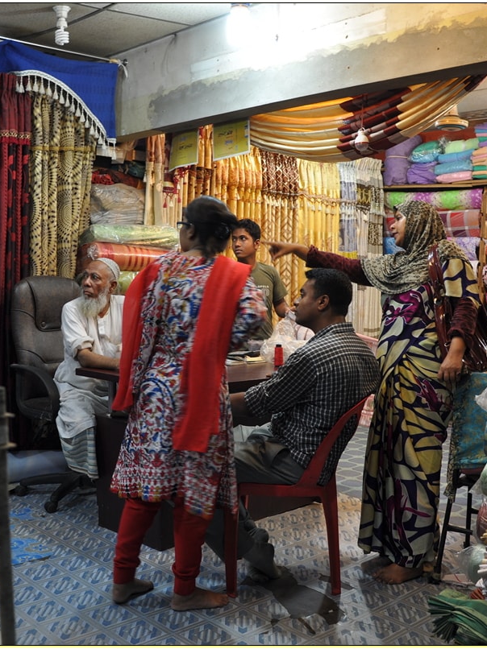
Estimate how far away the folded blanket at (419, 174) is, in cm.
749.2
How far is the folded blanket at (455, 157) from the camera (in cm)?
728.7
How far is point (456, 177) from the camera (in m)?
7.258
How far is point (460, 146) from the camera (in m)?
7.250
